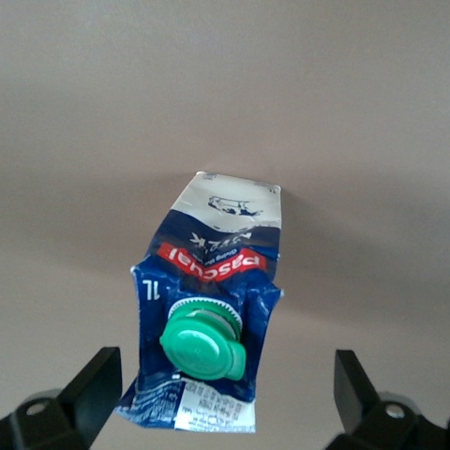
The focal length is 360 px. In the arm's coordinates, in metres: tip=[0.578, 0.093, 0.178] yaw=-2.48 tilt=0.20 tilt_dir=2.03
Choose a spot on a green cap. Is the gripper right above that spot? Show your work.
Green cap: pixel (200, 342)
Going straight down, the gripper lands at: (231, 358)
Offset right in the picture ≈ -0.010 m
Offset up in the picture ≈ 0.021 m
Picture right, in the arm's axes = (cos(yaw), sin(yaw)) = (cos(-2.48), sin(-2.48)) = (-0.789, -0.614)
Picture up, in the arm's axes = (-sin(yaw), cos(yaw)) = (0.614, -0.789)
Move = offset right * picture right + offset up * picture up = -0.010 * (-0.789, -0.614) + 0.021 * (0.614, -0.789) = (0.021, -0.010) m
Goal = tip + move = (0.578, 0.093) + (0.021, -0.010) = (0.599, 0.083) m
Distance to move = sqrt(0.021^2 + (-0.010)^2) = 0.023 m
Lined up (within 0.02 m)? 0.023 >= 0.02, so no
